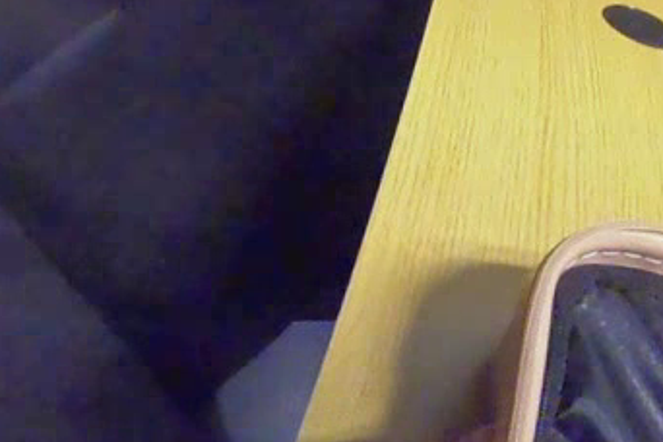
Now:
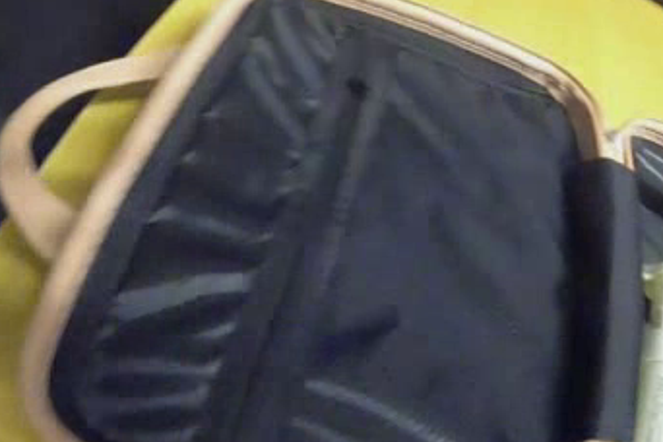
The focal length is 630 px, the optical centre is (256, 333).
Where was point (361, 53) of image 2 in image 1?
out of view
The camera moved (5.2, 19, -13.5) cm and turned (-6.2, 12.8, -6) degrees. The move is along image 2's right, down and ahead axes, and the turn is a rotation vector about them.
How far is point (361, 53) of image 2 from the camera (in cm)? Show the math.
In image 1: out of view, so can't triangulate
Depth by eye ~ 31.7 cm
